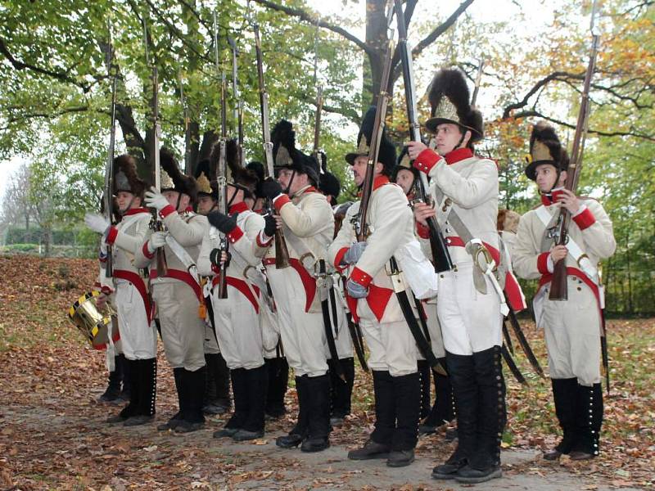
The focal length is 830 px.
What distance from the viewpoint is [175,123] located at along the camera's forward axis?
15477 mm

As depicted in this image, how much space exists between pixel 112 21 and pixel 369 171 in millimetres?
6560

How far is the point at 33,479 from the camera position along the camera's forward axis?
241 inches

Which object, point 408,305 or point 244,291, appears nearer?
point 408,305

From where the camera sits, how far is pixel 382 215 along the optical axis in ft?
20.4

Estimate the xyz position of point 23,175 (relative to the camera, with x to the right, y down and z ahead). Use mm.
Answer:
(-21871, -5034, 59438)

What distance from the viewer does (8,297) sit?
21.4 metres

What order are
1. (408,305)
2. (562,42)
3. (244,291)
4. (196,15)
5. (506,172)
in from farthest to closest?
(506,172), (562,42), (196,15), (244,291), (408,305)

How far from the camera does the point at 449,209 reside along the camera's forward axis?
5.83 m

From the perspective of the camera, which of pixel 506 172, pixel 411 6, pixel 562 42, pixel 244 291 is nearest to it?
pixel 244 291

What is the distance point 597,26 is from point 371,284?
2617mm

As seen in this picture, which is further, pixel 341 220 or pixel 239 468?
pixel 341 220

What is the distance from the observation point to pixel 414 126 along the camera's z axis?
5906mm

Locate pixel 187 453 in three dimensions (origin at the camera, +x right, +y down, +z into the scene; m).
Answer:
(-1.16, 1.73, 6.88)

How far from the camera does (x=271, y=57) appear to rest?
58.4 feet

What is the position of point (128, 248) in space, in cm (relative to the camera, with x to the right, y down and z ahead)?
(-200, 3, 831)

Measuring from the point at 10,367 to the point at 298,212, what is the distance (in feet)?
28.4

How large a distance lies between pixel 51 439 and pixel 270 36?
11280 mm

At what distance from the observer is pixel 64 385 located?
39.2ft

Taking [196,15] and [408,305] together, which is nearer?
[408,305]

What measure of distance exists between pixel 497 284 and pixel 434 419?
2204mm

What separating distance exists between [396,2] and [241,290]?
9.86ft

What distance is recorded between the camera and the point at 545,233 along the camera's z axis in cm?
646
